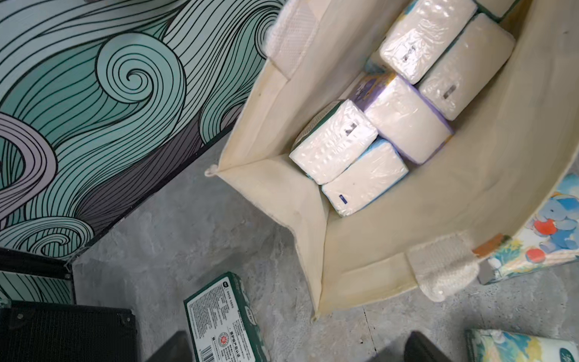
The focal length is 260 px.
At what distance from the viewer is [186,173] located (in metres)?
0.612

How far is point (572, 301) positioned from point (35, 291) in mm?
919

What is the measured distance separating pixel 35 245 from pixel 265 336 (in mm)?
551

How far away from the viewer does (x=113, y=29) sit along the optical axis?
431 mm

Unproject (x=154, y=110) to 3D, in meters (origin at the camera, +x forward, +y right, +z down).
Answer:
(0.542, -0.276, -0.135)

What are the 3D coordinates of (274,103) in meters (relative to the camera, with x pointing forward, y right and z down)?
(0.202, -0.011, -0.056)

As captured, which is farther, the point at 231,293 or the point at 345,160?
the point at 231,293

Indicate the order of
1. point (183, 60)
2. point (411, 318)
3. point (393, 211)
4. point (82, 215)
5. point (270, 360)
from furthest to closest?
point (82, 215), point (183, 60), point (270, 360), point (411, 318), point (393, 211)

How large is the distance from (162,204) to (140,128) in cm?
16.2

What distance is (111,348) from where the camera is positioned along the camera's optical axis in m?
0.400

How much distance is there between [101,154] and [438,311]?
0.658m

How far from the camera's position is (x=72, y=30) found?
40.6 cm

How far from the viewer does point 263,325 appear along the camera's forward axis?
1.343 feet

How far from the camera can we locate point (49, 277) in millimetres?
582

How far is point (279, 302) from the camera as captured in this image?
41.7 centimetres

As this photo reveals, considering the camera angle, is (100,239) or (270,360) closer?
(270,360)

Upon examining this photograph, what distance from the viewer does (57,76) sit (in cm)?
42.8

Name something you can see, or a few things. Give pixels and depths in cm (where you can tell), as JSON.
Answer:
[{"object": "bag", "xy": [529, 158]}, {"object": "green pack", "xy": [225, 335], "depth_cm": 36.2}]
